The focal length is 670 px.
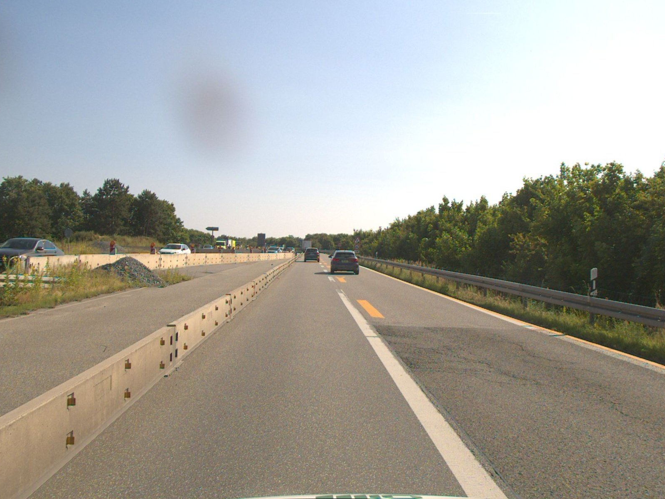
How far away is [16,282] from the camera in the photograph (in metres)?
16.9

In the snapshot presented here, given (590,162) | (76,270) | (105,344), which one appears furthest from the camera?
(590,162)

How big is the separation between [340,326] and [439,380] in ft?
18.1

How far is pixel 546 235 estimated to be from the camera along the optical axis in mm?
28852

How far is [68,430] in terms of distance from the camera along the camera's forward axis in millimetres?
4600

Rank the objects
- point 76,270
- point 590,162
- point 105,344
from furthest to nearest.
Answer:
point 590,162 → point 76,270 → point 105,344

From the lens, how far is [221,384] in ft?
24.4

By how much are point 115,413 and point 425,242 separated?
162 ft

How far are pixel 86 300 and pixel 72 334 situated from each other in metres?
7.38

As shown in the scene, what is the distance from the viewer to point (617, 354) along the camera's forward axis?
10810 mm

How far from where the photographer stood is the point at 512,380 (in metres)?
8.11

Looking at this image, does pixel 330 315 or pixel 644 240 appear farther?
pixel 644 240

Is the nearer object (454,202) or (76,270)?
(76,270)

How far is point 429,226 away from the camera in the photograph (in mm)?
54653

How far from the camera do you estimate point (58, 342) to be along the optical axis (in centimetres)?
1049

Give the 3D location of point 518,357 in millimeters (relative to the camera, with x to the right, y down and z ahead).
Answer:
(2772, 1545, 10033)

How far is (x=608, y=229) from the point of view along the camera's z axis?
2175 centimetres

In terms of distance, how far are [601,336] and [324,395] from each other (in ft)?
25.1

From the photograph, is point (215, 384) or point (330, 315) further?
point (330, 315)

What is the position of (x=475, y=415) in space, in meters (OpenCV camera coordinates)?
(1.31, 1.46, 6.18)

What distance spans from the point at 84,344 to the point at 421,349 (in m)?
5.14

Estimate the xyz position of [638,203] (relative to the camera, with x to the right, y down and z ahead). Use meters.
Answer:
(9.91, -1.43, 21.70)

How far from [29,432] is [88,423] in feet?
3.62
